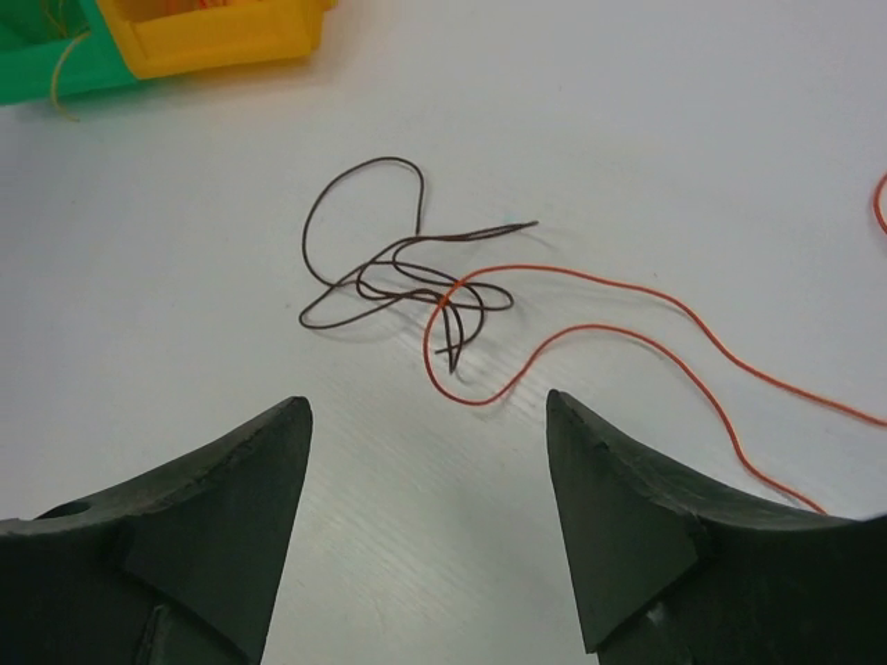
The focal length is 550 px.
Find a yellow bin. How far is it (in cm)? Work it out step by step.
Position in the image: (164, 38)
Edges: (115, 39), (319, 39)
Size in the image = 319 - 115 = 204 px
Real size ≈ 11.9 cm
Depth = focal length · real size / size in the image = 550 · 11.9 / 204 = 32.1 cm
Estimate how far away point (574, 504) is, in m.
0.119
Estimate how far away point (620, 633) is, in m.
0.089
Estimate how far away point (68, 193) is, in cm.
35.8
